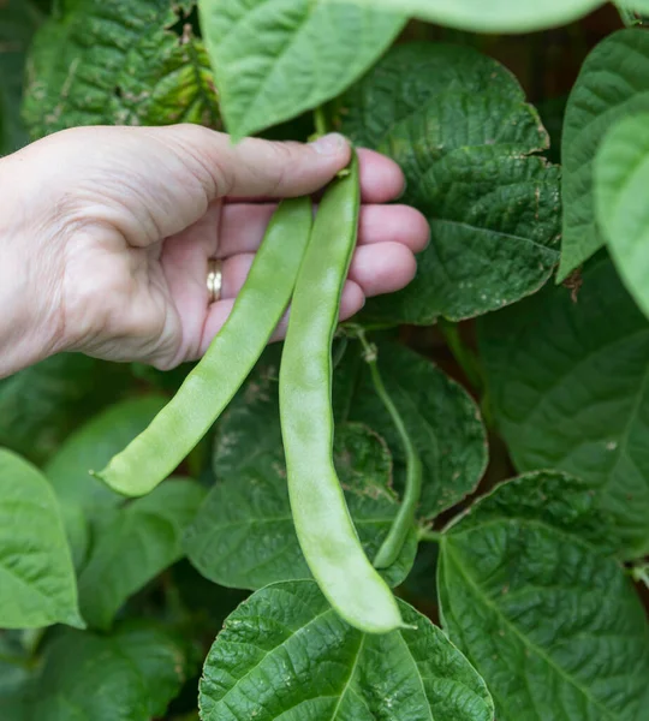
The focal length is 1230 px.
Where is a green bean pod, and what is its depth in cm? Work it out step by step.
Location: (316, 419)
Edge pixels: (352, 160), (352, 625)
Span in pixels = 625 - 160 = 465 px
True span ~ 16.7 cm
Depth = focal length * true span / span in pixels = 1230 * 16.7 / 465 = 44.2 cm
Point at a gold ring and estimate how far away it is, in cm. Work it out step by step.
Location: (214, 279)
Edge pixels: (214, 302), (215, 258)
Span in pixels = sqrt((215 - 214)**2 + (302 - 258)**2) = 44 px
True span ~ 1.9 cm
Depth = focal length * true span / span in pixels = 1230 * 1.9 / 44 = 53.1 cm
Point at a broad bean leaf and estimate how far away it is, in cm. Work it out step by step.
Location: (462, 178)
Edge pixels: (426, 43), (495, 308)
Span in pixels = sqrt((495 - 426)**2 + (308 - 43)**2) = 274 px
True span ~ 11.0 cm
Depth = focal length * true span / span in pixels = 1230 * 11.0 / 274 = 49.4 cm
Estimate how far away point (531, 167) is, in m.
0.473
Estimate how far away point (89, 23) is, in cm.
53.5
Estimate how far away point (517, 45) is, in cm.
61.5
